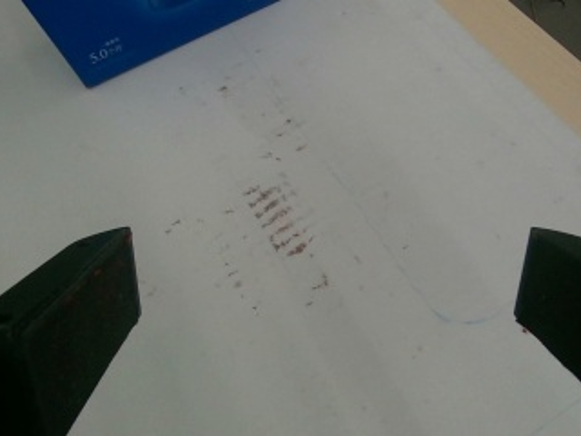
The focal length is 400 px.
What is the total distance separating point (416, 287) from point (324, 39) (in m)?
0.27

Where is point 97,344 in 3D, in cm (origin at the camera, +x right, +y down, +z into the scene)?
(-3.7, 2.4, 7.5)

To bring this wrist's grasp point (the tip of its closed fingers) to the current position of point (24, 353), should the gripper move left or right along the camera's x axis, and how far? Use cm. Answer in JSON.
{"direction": "left", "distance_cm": 4.7}

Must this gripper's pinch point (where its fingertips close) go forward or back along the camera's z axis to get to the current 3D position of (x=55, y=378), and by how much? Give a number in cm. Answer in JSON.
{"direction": "back", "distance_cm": 4.9}

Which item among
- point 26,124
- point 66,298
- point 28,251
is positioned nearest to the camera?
point 66,298

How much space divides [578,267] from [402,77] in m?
0.34

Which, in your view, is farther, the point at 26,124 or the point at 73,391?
the point at 26,124

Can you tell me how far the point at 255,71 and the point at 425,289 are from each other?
0.853ft

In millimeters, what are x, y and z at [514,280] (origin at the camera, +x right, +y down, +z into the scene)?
(171, 48, 301)

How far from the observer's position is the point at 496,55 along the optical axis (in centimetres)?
40.3

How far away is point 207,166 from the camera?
1.155 feet

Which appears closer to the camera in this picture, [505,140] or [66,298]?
[66,298]

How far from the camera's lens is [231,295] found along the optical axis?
30.6cm

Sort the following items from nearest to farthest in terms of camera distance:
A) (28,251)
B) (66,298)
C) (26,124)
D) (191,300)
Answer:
(66,298) < (191,300) < (28,251) < (26,124)

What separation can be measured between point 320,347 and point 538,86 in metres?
0.33

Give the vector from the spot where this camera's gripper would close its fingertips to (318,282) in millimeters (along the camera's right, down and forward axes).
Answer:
(13, 44, 194)

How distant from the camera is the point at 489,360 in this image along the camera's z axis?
0.918ft

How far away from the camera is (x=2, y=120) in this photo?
38.4 centimetres

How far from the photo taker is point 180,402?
0.913ft

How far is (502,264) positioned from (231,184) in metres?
0.23

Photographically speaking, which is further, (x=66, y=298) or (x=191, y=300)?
(x=191, y=300)

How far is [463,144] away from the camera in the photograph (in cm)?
34.9

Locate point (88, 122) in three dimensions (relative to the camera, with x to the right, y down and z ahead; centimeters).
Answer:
(-19.6, -9.2, 37.8)

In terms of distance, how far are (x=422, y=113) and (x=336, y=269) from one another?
170mm

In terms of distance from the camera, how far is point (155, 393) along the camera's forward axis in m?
0.28

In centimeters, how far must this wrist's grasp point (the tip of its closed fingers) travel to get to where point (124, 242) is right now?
5.2

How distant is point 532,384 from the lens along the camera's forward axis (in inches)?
10.74
